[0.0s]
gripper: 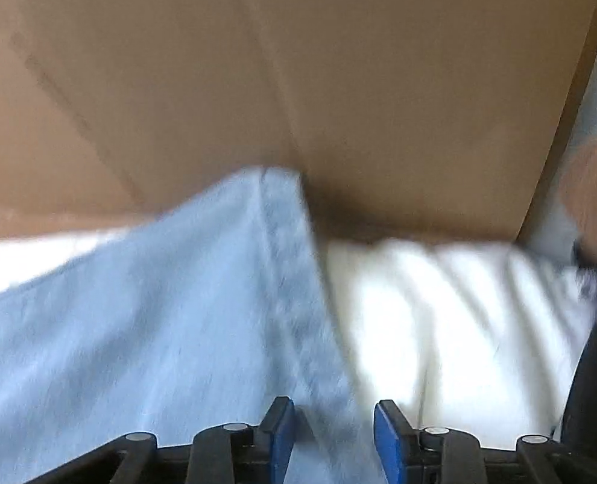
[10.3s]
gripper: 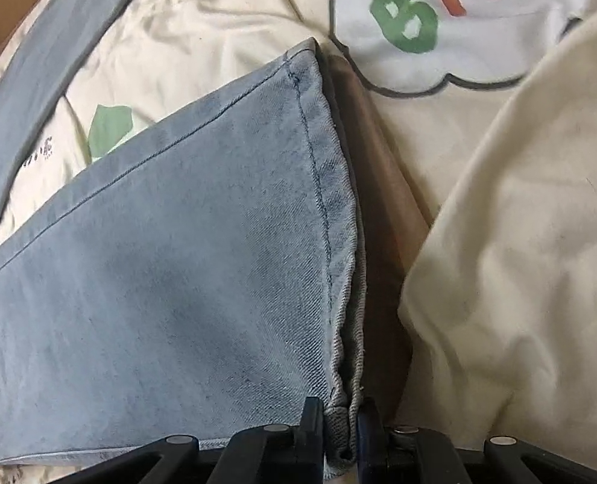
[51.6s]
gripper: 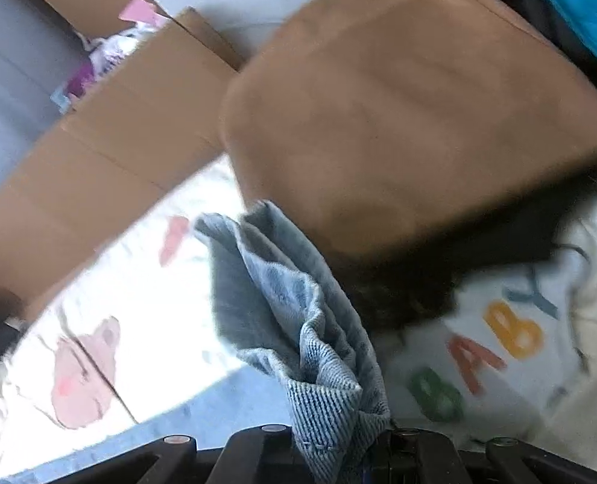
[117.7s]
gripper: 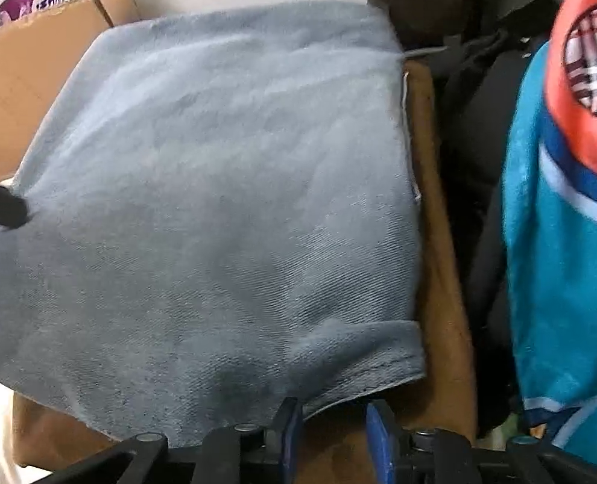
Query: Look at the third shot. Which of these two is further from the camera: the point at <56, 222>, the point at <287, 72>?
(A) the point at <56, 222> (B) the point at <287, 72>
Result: A
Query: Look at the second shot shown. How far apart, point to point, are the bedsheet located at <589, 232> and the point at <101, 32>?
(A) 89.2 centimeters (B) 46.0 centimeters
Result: B
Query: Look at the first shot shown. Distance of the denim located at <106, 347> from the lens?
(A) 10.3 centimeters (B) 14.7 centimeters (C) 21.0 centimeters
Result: C
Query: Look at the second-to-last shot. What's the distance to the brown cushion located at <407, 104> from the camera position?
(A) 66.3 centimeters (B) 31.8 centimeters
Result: B
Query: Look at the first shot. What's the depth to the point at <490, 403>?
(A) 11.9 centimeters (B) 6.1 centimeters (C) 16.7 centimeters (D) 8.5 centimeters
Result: C
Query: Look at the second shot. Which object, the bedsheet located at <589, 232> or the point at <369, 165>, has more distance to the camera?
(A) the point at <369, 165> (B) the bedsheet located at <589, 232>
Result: A
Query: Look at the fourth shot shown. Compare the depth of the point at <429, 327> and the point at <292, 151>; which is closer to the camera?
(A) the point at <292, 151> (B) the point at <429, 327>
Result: B
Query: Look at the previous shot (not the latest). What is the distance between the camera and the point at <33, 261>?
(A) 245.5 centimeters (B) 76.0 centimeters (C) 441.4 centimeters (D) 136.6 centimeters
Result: B
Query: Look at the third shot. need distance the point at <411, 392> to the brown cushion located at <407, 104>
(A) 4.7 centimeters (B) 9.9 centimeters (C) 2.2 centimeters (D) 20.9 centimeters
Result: D
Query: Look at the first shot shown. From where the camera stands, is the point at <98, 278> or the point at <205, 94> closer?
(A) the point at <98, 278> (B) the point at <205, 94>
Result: B
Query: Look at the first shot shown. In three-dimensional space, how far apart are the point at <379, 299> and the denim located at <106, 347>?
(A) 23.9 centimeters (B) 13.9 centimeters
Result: B
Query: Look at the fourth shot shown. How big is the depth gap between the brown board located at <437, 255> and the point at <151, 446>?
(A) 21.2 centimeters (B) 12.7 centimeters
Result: B
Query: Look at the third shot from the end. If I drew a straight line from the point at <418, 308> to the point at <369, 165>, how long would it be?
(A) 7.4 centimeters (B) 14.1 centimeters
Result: A
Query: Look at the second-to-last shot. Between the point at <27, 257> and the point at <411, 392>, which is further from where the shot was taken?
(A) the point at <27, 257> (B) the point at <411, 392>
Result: A
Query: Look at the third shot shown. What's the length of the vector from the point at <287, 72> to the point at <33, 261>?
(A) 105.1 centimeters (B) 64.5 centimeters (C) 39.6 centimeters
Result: B
